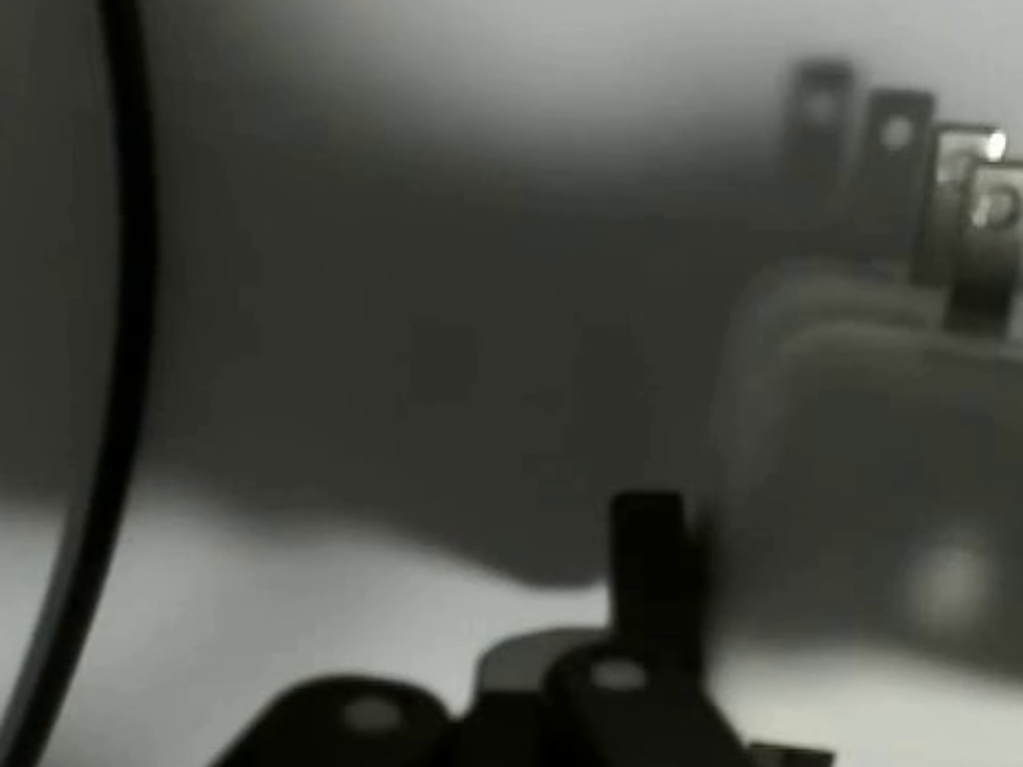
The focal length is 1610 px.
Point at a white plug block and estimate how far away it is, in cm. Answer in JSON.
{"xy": [960, 465], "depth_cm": 14.3}
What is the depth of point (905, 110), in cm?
16.5
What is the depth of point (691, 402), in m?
0.176
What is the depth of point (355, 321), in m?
0.168
